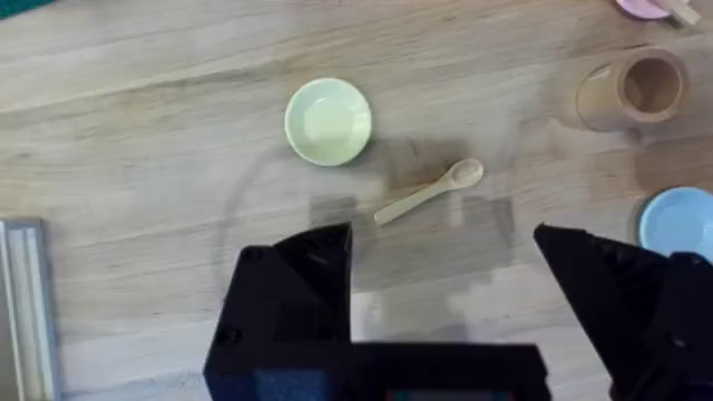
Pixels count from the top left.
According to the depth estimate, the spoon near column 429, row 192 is 379 mm from the camera.
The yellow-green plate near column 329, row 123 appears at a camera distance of 380 mm.
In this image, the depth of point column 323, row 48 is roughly 381 mm.
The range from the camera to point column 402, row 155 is 384 mm.
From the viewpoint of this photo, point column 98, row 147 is 390 mm away.
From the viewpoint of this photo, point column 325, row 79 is 372 mm away.
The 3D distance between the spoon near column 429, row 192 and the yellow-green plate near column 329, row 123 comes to 114 mm.
